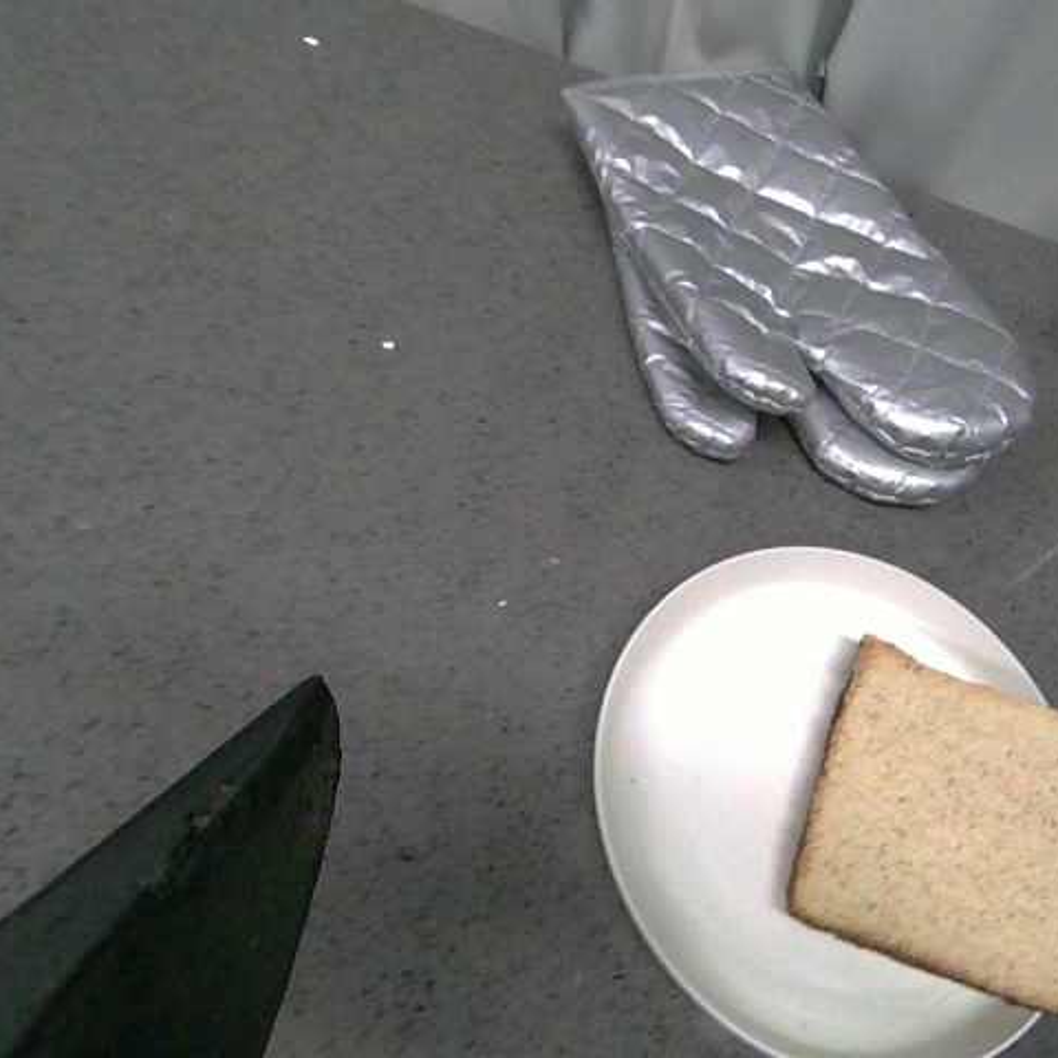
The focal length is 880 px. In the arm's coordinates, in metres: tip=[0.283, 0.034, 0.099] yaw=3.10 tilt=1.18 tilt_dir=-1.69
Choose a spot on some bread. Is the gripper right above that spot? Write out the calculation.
Bread: at (977, 847)
Where the gripper would land: (499, 1013)
Error right in the picture ≈ 0.160 m
Error up in the picture ≈ 0.055 m
Picture right, in the arm's axes = (cos(yaw), sin(yaw)) = (cos(3.10), sin(3.10)) = (-0.999, 0.042)
Picture up, in the arm's axes = (-sin(yaw), cos(yaw)) = (-0.042, -0.999)
Move = error right · picture right + error up · picture up = 0.160 · (-0.999, 0.042) + 0.055 · (-0.042, -0.999) = (-0.162, -0.048) m
Target = tip + move = (0.283, 0.034) + (-0.162, -0.048) = (0.121, -0.014) m
Length of the move = √((-0.162)² + (-0.048)²) = 0.169 m
Lined up (within 0.02 m)? 0.169 ≥ 0.02, so no
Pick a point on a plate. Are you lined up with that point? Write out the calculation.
Plate: at (702, 730)
Where the gripper would land: (499, 1013)
Error right in the picture ≈ 0.066 m
Error up in the picture ≈ 0.096 m
Picture right, in the arm's axes = (cos(yaw), sin(yaw)) = (cos(3.10), sin(3.10)) = (-0.999, 0.042)
Picture up, in the arm's axes = (-sin(yaw), cos(yaw)) = (-0.042, -0.999)
Move = error right · picture right + error up · picture up = 0.066 · (-0.999, 0.042) + 0.096 · (-0.042, -0.999) = (-0.070, -0.093) m
Target = tip + move = (0.283, 0.034) + (-0.070, -0.093) = (0.213, -0.059) m
Length of the move = √((-0.070)² + (-0.093)²) = 0.116 m
Lined up (within 0.02 m)? 0.116 ≥ 0.02, so no
